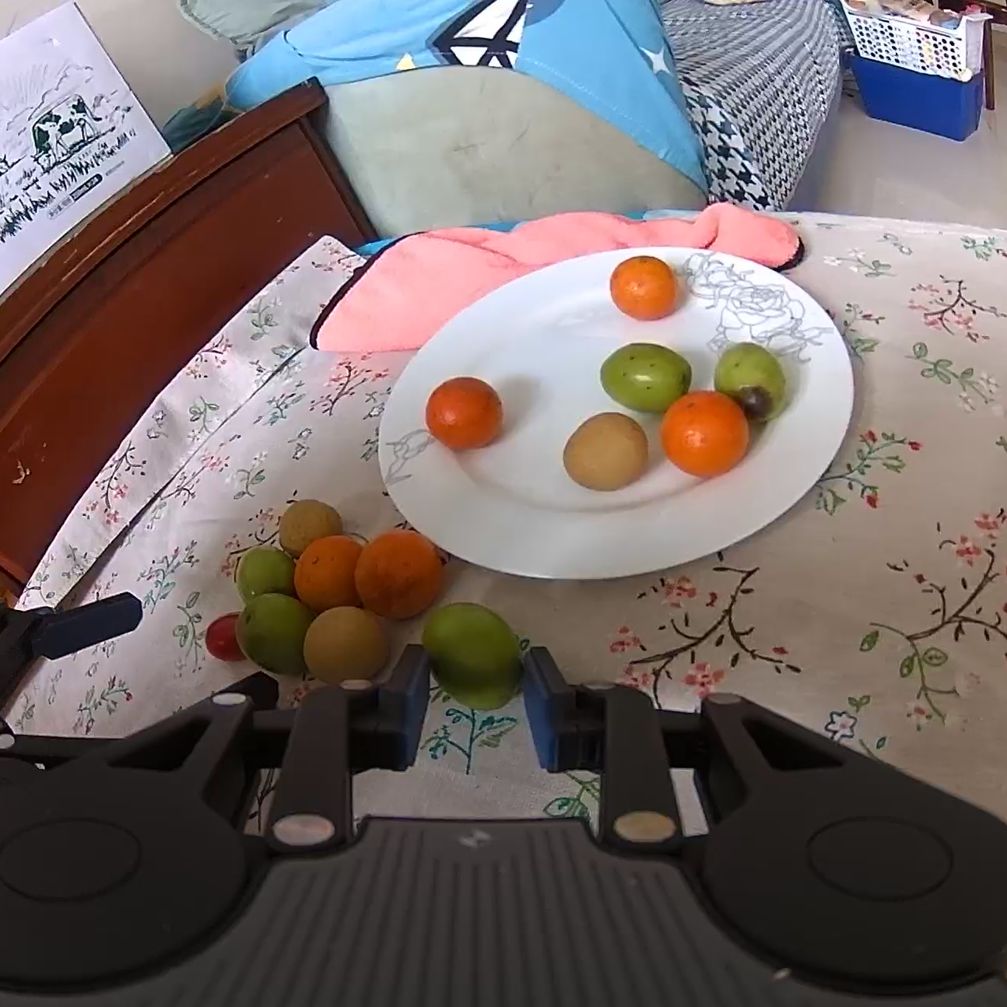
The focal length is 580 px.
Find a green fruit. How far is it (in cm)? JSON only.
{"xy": [474, 650], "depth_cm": 14.0}
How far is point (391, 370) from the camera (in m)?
0.328
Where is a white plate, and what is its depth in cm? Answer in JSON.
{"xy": [689, 517], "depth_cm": 17.6}
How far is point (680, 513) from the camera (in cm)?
17.9
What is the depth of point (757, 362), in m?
0.180
